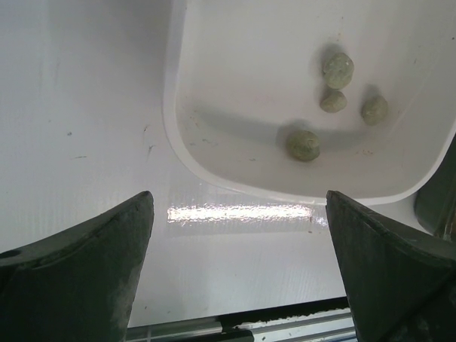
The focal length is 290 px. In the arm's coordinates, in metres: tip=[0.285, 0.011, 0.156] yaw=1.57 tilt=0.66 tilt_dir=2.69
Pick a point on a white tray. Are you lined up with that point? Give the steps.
White tray: pixel (250, 41)
Going straight down, the gripper lands at: (206, 157)
Offset right in the picture ≈ 0.058 m
Offset up in the picture ≈ 0.089 m
Picture right, in the arm's axes = (cos(yaw), sin(yaw)) = (cos(1.57), sin(1.57)) = (0.001, 1.000)
Picture up, in the arm's axes = (-sin(yaw), cos(yaw)) = (-1.000, 0.001)
Move = offset right · picture right + offset up · picture up = 0.058 · (0.001, 1.000) + 0.089 · (-1.000, 0.001) = (-0.089, 0.058) m
Target = tip + move = (0.285, 0.011) + (-0.089, 0.058) = (0.196, 0.069) m
Distance to move = √((-0.089)² + 0.058²) = 0.106 m
Lined up (within 0.02 m)? 0.106 ≥ 0.02, so no
